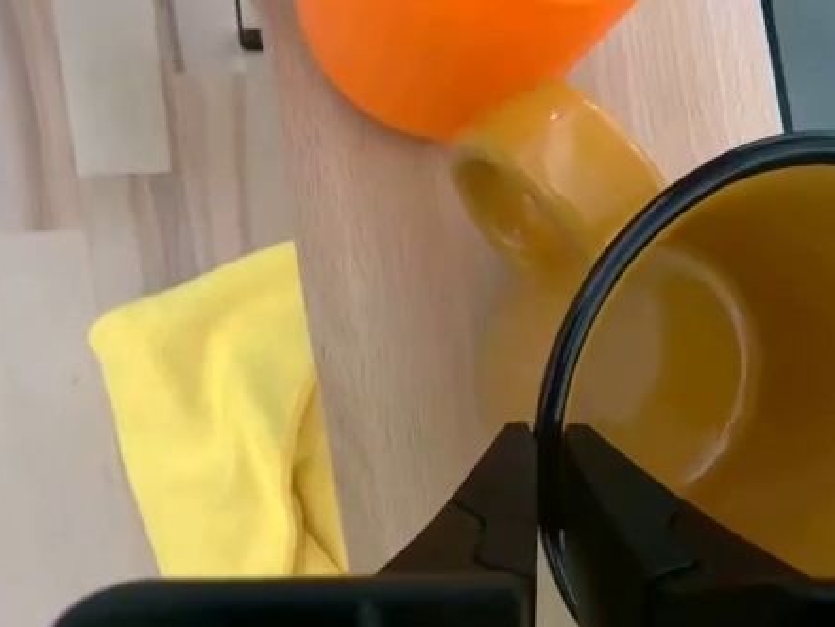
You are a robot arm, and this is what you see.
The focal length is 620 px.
Is the orange mug @ column 426, row 59 leftwards compared to the claw?
Answer:
Yep
What's the approach distance from the fingertips to the amber mug @ column 783, row 310? A rough figure will do.
Answer:
4 cm
Does the amber mug @ column 783, row 310 lie left or right of the jaws?
Answer:
Right
